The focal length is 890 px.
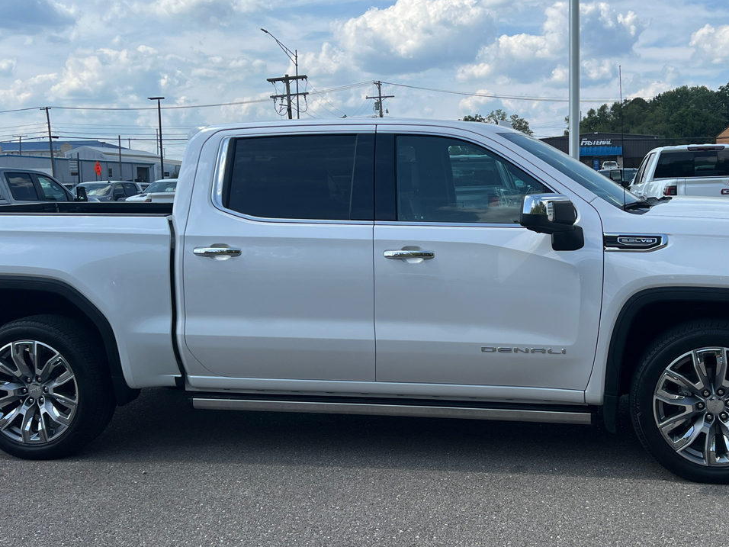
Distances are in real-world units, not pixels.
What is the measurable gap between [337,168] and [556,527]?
2.18m

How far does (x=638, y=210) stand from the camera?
4.60m

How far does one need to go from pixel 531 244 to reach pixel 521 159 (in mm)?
495

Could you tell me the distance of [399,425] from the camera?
221 inches

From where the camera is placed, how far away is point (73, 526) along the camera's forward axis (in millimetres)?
4303

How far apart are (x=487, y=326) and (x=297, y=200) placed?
4.15 ft

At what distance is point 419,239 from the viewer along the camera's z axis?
4.59 m

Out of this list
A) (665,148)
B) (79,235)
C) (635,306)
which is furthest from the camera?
(665,148)

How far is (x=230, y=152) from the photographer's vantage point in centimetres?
507

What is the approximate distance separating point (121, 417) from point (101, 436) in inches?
18.3

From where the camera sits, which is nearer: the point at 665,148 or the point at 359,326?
the point at 359,326

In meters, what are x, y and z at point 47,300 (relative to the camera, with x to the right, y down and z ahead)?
(-1.83, 0.15, 5.39)

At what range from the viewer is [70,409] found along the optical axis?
5.22 metres

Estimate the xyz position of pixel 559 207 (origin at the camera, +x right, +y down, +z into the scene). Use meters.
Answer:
(0.94, -0.32, 4.18)

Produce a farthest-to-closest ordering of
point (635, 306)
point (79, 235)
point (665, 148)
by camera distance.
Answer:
point (665, 148)
point (79, 235)
point (635, 306)

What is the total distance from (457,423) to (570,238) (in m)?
1.75

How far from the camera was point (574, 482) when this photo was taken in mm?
4511

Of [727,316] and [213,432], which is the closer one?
[727,316]

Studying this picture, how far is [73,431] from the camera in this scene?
5191 millimetres

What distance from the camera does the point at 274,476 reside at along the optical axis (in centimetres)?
484

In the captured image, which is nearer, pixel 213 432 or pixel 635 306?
pixel 635 306

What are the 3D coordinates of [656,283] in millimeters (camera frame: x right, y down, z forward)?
(1434, 50, 4257)

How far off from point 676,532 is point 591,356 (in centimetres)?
94
